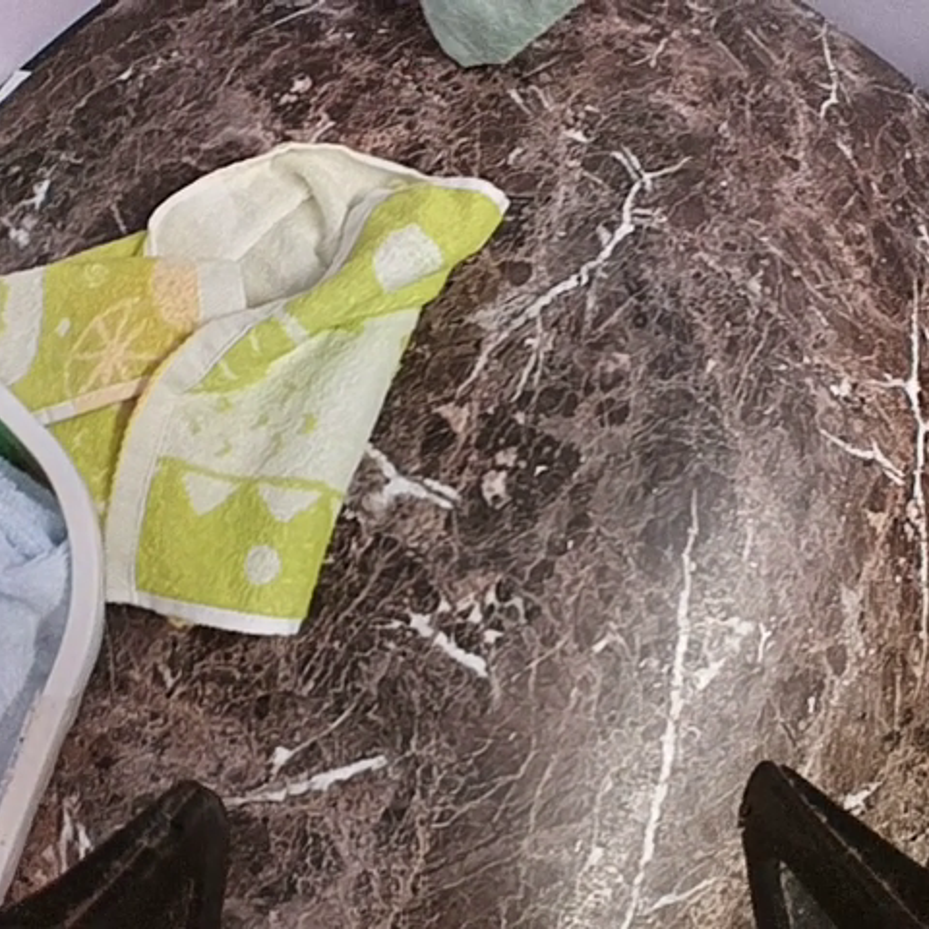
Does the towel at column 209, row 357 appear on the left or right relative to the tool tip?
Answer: left
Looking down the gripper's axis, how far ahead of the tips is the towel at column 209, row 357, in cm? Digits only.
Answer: 17.4
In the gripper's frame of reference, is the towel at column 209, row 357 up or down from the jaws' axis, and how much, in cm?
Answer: 2.8 up
